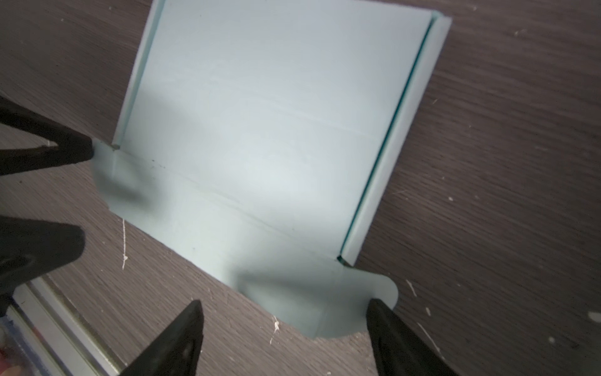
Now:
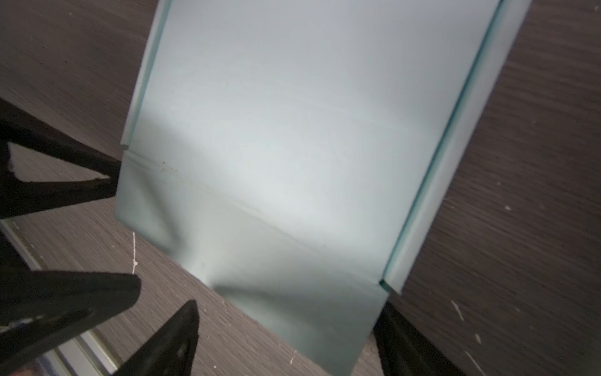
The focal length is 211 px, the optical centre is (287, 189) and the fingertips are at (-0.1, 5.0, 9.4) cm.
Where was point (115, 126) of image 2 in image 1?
[107, 128]
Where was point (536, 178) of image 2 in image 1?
[472, 173]
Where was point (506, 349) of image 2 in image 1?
[450, 319]
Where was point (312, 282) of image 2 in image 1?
[283, 261]
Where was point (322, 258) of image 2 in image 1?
[291, 240]
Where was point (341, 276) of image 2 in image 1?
[307, 254]
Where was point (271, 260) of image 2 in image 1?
[248, 245]
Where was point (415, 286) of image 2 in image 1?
[376, 268]
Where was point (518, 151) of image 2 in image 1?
[457, 150]
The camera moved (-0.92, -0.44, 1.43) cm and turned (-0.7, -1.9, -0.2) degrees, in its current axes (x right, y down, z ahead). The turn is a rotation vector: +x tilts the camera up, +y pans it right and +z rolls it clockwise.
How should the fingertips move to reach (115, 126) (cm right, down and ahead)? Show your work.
Same point in image 1: (107, 128)
Lens distortion: small
With the camera's turn undone = (107, 128) rotated by (0.7, 1.9, 0.2) degrees = (118, 126)
Disparity in x = 118 − 115 = 3 px, too small to triangulate
Depth ≈ 18.1 cm
Right of the camera ≈ -14.7 cm
Down from the camera ≈ -5.1 cm
From the fingertips = (right, down, depth) − fingertips = (-14.7, -5.1, 18.1) − (-0.1, 5.0, 9.4) = (-14.6, -10.1, 8.7) cm
Between the fingers? no
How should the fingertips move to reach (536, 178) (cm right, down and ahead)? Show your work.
Same point in image 1: (472, 173)
Lens distortion: small
With the camera's turn undone = (472, 173) rotated by (0.7, 1.9, 0.2) degrees = (485, 171)
Disparity in x = 485 − 536 = -51 px
Pixels from centre = 485 − 287 = 198 px
Depth = (focal length × move right − pixels from centre × move ahead) ÷ disparity = (211 × (-0.92) − 198 × 1.43) ÷ (-51) = (-194.12 − 283.14) ÷ (-51) = -477.26 ÷ (-51) = 9.4 cm
Right of the camera = (x − centre x) × depth ÷ focal length = (536 − 287) × 9.4 ÷ 211 = 11.1 cm
Down from the camera = (y − centre y) × depth ÷ focal length = (178 − 189) × 9.4 ÷ 211 = -0.5 cm
From the fingertips = (right, down, depth) − fingertips = (11.1, -0.5, 9.4) − (-0.1, 5.0, 9.4) = (11.2, -5.5, 0.0) cm
Between the fingers? no
